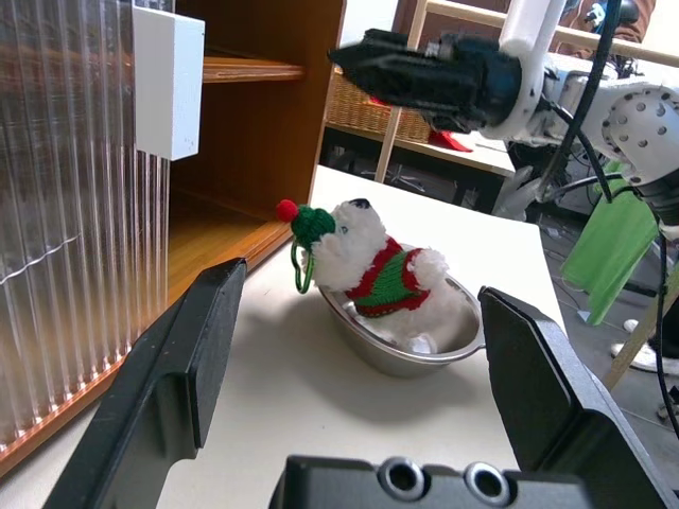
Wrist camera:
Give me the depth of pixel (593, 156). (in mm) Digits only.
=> 287
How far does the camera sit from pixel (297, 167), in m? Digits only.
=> 0.411
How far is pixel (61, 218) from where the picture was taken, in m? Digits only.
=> 0.164
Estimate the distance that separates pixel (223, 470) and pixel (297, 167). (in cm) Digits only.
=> 28.0
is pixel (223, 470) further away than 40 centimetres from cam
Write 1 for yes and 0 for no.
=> 0
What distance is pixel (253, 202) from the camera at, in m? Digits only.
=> 0.439
